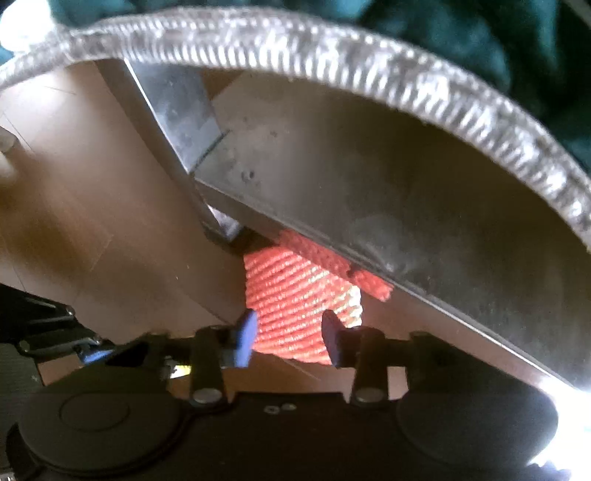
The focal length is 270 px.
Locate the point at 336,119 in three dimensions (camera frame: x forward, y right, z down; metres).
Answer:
(0.145, 0.026, -0.077)

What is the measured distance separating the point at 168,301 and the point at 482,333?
0.223 metres

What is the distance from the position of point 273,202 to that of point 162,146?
0.064m

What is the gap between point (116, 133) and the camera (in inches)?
11.36

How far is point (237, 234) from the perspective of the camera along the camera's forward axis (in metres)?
0.224

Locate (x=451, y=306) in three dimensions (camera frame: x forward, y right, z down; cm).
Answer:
(10.7, 7.2, 2.5)

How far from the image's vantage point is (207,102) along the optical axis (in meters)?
0.117

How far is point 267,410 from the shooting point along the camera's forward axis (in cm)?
5.3

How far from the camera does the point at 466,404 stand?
46 mm

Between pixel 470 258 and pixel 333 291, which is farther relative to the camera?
pixel 333 291

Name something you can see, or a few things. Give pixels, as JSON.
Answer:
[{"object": "orange foam net", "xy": [295, 296]}]

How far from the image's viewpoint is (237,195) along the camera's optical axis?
5.08 inches

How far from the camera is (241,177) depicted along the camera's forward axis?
0.131 m

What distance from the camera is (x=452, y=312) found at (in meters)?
0.107

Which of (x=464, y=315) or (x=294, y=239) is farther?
(x=294, y=239)

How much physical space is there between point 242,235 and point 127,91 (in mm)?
154

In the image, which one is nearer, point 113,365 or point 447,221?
point 113,365

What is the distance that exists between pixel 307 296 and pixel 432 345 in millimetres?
117
